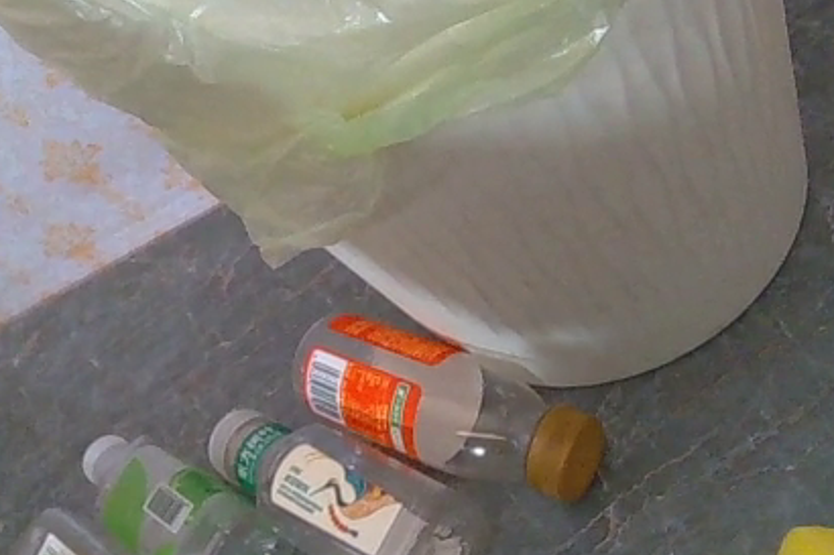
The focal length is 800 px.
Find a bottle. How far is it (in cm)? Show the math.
Pixel: (411, 393)
Edge pixels: (299, 347), (596, 470)
Apparent size = sqrt((596 - 299)**2 + (470 - 347)**2) = 321 px
Actual size ~ 16.0 cm
Depth = focal length * actual size / apparent size = 800 * 16.0 / 321 = 39.9 cm
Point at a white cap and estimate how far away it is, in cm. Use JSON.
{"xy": [100, 454], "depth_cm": 49.2}
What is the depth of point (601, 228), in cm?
28.3
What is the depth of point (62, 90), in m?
0.576
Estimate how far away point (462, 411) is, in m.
0.368
